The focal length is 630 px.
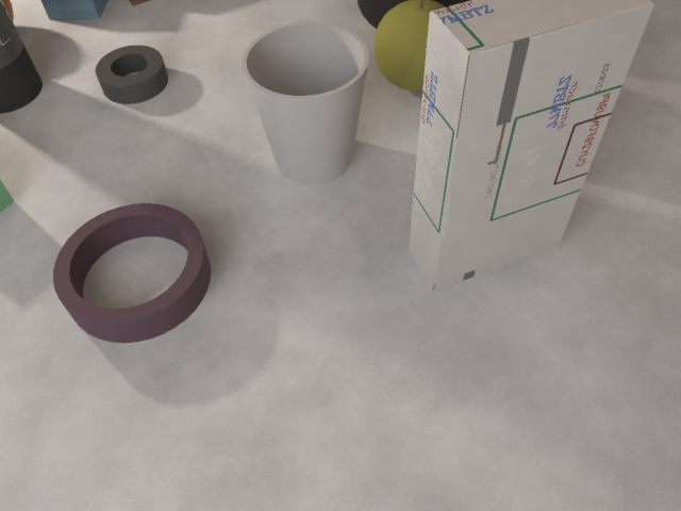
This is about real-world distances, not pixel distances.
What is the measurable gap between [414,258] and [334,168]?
0.303 feet

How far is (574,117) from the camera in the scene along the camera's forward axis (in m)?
0.33

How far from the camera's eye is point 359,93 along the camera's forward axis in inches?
16.33

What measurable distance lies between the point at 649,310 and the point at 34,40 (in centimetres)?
58.0

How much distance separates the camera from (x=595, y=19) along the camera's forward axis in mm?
279

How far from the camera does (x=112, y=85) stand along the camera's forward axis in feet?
1.71

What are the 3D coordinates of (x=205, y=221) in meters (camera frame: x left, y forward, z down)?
(0.097, 0.451, -0.024)

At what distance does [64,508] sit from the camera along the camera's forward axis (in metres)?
0.33

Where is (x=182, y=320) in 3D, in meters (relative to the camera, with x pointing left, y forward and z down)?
(0.101, 0.399, 0.042)

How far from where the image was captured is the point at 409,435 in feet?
1.15

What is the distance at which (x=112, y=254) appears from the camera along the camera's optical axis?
43.5 cm

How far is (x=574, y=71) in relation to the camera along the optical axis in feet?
0.98

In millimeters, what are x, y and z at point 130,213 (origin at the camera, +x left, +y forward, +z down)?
(144, 426, -29)

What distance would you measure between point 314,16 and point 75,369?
0.40 m

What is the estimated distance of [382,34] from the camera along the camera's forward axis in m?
0.49

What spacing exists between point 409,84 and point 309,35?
100 mm

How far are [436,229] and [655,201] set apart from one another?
0.19 meters
